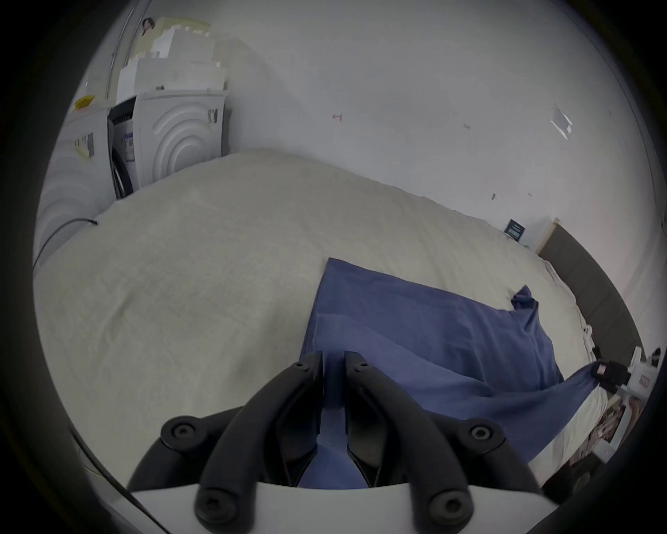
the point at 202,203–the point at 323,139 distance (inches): 30.3
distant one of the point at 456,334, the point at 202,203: point at 202,203
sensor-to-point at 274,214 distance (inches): 15.6
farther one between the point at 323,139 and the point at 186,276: point at 323,139
